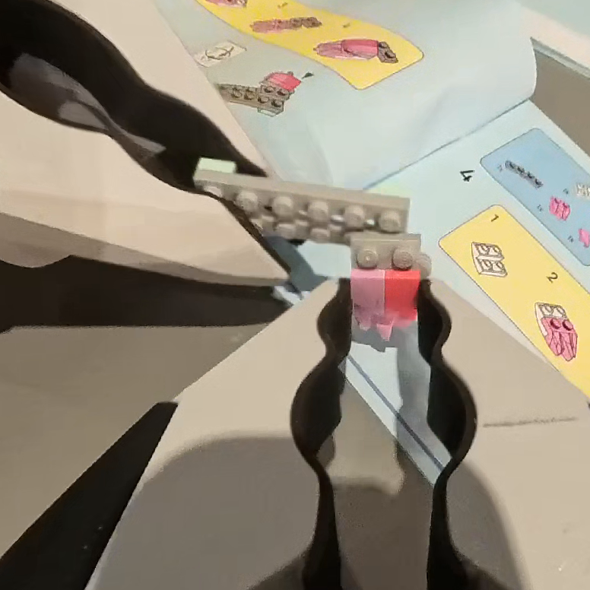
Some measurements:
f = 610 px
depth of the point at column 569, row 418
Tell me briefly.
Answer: 8.6 cm from the camera.
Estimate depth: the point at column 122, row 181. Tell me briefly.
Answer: Looks like 13.0 cm.
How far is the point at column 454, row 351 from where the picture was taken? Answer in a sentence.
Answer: Its depth is about 10.4 cm.
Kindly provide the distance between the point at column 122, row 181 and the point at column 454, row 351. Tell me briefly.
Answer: 7.4 cm
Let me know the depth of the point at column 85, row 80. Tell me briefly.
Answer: Roughly 14.7 cm.
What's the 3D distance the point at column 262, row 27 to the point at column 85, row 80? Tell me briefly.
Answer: Around 10.8 cm.
